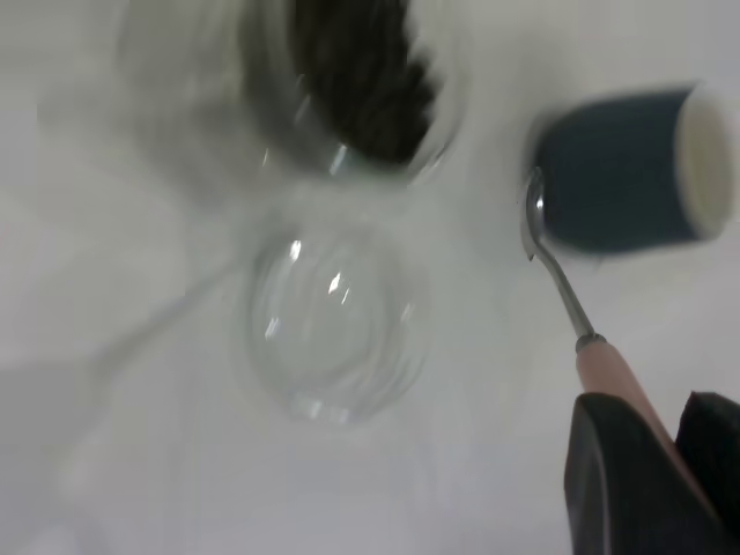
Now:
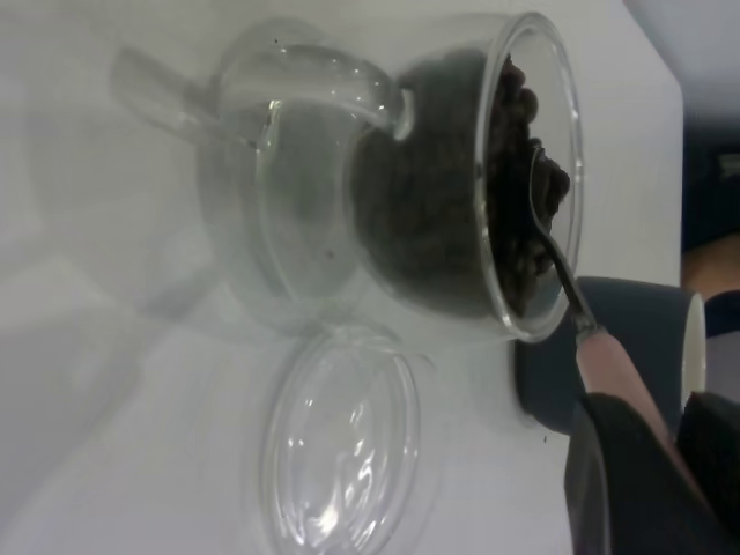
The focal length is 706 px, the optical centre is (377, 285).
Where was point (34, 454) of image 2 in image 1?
[55, 387]
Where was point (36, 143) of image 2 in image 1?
out of view
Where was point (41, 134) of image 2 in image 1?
out of view
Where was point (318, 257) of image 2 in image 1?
[263, 186]
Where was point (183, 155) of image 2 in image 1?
[105, 150]
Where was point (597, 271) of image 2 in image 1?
[643, 87]
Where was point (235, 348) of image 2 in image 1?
[201, 279]
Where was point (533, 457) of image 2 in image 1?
[584, 289]
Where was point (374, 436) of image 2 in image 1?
[368, 313]
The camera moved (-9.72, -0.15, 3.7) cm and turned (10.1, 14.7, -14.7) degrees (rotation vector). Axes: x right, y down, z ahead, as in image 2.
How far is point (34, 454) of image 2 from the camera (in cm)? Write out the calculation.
In image 1: (55, 387)
Lens distortion: small
Without the rotation = (55, 387) rotated by (-10.1, -14.7, 14.7) degrees = (-253, 417)
Disparity in x = -253 - 34 = -287 px
Pixels from centre = -253 - 377 = -630 px
Depth = (focal length · move right - pixels from centre · move ahead) / disparity = (706 · (-9.72) - (-630) · 3.7) / (-287) = (-6862.32 - (-2331)) / (-287) = -4531.32 / (-287) = 15.8 cm
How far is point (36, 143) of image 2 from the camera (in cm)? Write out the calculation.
In image 1: out of view, so can't triangulate
Estimated depth ≈ 15.9 cm
